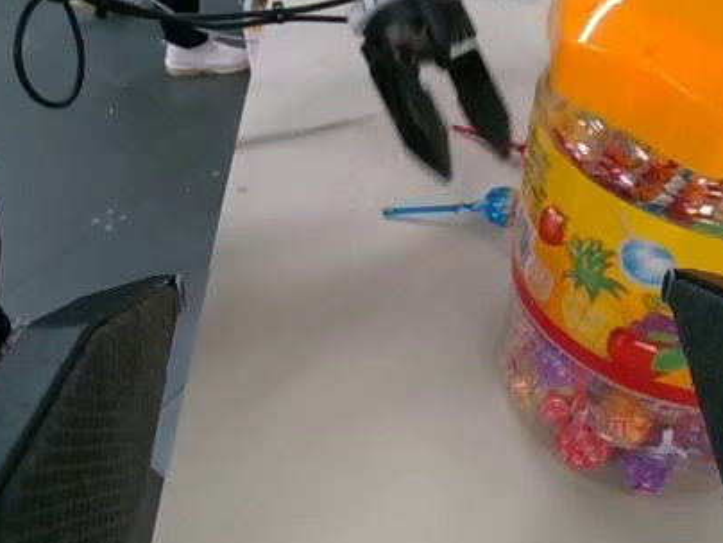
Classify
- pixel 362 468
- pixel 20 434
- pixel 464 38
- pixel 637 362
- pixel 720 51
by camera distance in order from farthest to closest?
1. pixel 464 38
2. pixel 362 468
3. pixel 637 362
4. pixel 720 51
5. pixel 20 434

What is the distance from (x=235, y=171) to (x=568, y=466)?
0.887 ft

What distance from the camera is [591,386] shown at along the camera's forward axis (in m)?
0.265

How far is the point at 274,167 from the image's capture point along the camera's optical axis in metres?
0.462

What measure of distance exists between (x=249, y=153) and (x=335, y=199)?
75 mm

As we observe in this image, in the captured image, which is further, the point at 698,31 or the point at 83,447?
the point at 698,31

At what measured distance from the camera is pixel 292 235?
0.416m

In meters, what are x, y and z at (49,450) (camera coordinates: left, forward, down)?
(0.028, 0.065, 0.016)

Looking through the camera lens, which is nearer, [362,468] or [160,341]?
[160,341]

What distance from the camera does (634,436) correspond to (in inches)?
10.90

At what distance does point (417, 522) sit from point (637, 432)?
9.5 centimetres

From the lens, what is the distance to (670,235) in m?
0.209

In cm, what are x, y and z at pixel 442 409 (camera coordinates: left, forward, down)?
(-3.8, 33.3, 6.4)

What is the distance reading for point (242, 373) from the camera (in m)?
0.347

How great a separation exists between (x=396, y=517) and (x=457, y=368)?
82 millimetres

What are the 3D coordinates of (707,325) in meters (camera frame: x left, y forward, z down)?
(-0.045, 0.091, 0.007)

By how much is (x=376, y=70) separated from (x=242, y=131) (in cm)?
14.9

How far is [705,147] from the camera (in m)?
0.183

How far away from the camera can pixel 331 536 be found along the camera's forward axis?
290 millimetres

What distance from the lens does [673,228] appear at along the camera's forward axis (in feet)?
0.680

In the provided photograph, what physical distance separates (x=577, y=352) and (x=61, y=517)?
0.712ft

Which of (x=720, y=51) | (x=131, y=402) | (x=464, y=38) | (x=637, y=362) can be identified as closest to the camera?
(x=131, y=402)
